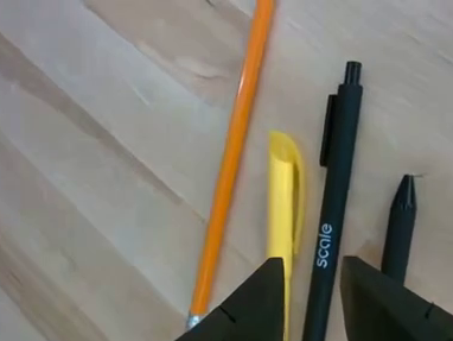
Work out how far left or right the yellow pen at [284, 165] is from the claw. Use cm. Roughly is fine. 1cm left.
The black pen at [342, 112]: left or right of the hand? Right.
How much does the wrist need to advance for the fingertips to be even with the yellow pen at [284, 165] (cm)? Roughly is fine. Approximately 6cm.
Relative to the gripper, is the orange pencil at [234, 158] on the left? Yes.
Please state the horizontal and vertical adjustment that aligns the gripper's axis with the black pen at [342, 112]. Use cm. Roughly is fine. 1cm right, 4cm up.
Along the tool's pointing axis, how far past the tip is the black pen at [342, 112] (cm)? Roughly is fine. Approximately 6cm.
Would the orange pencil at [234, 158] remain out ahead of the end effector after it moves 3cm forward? Yes.
